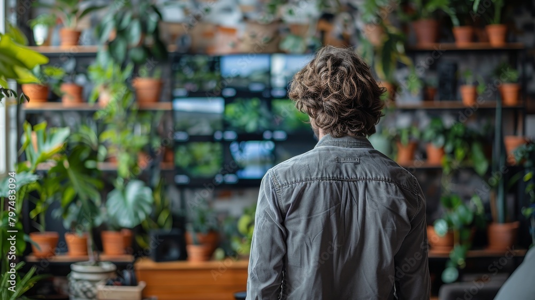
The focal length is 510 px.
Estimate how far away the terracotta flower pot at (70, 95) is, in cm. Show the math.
Endpoints: (70, 82), (71, 106)
Actual size: about 18.6 cm
Size in pixels = sqrt((71 - 70)^2 + (106 - 82)^2) = 24 px
Depth = focal length * actual size / size in pixels = 510 * 18.6 / 24 = 395.2 cm
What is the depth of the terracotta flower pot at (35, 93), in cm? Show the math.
Endpoints: (22, 89), (48, 89)
Actual size: about 21.2 cm
Size in pixels = 48 - 22 = 26 px
Depth = focal length * actual size / size in pixels = 510 * 21.2 / 26 = 415.8 cm
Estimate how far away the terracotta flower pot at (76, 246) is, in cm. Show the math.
Endpoints: (75, 233), (75, 257)
Actual size: about 18.2 cm
Size in pixels = 257 - 233 = 24 px
Depth = focal length * actual size / size in pixels = 510 * 18.2 / 24 = 386.8 cm
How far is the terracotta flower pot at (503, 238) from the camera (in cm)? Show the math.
Endpoints: (487, 234), (517, 234)
Actual size: about 22.6 cm
Size in pixels = 517 - 487 = 30 px
Depth = focal length * actual size / size in pixels = 510 * 22.6 / 30 = 384.2 cm
